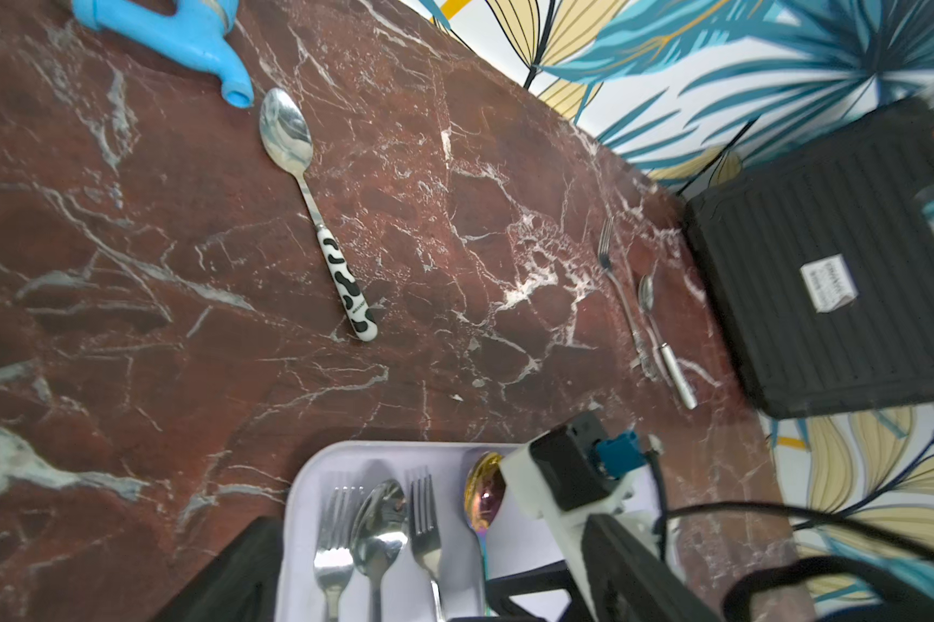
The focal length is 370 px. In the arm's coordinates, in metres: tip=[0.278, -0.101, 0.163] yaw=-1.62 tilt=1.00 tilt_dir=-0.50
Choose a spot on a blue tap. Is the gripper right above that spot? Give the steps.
Blue tap: pixel (184, 37)
Going straight down, the gripper lands at: (291, 506)
Error right in the image ≈ -0.106 m
Error up in the image ≈ 0.260 m
Image right, in the arm's axes = (cos(yaw), sin(yaw)) = (cos(-1.62), sin(-1.62)) = (-0.049, -0.999)
Image up, in the arm's axes = (-sin(yaw), cos(yaw)) = (0.999, -0.049)
Move = error right * image right + error up * image up = -0.106 * (-0.049, -0.999) + 0.260 * (0.999, -0.049) = (0.265, 0.093) m
New position = tip + move = (0.278, -0.101) + (0.265, 0.093) = (0.543, -0.008) m
Length of the move = sqrt(0.265^2 + 0.093^2) = 0.281 m
Lined up (within 0.02 m)? 0.281 >= 0.02, so no
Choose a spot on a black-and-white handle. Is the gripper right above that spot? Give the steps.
Black-and-white handle: pixel (358, 310)
Going straight down, the gripper lands at: (291, 506)
Error right in the image ≈ 0.028 m
Error up in the image ≈ 0.116 m
Image right, in the arm's axes = (cos(yaw), sin(yaw)) = (cos(-1.62), sin(-1.62)) = (-0.049, -0.999)
Image up, in the arm's axes = (-sin(yaw), cos(yaw)) = (0.999, -0.049)
Move = error right * image right + error up * image up = 0.028 * (-0.049, -0.999) + 0.116 * (0.999, -0.049) = (0.115, -0.034) m
New position = tip + move = (0.278, -0.101) + (0.115, -0.034) = (0.393, -0.135) m
Length of the move = sqrt(0.115^2 + (-0.034)^2) = 0.120 m
Lined up (within 0.02 m)? 0.120 >= 0.02, so no
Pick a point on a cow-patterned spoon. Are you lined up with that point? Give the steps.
Cow-patterned spoon: pixel (282, 123)
Going straight down, the gripper lands at: (291, 506)
Error right in the image ≈ -0.040 m
Error up in the image ≈ 0.231 m
Image right, in the arm's axes = (cos(yaw), sin(yaw)) = (cos(-1.62), sin(-1.62)) = (-0.049, -0.999)
Image up, in the arm's axes = (-sin(yaw), cos(yaw)) = (0.999, -0.049)
Move = error right * image right + error up * image up = -0.040 * (-0.049, -0.999) + 0.231 * (0.999, -0.049) = (0.233, 0.029) m
New position = tip + move = (0.278, -0.101) + (0.233, 0.029) = (0.511, -0.072) m
Length of the move = sqrt(0.233^2 + 0.029^2) = 0.235 m
Lined up (within 0.02 m)? 0.235 >= 0.02, so no
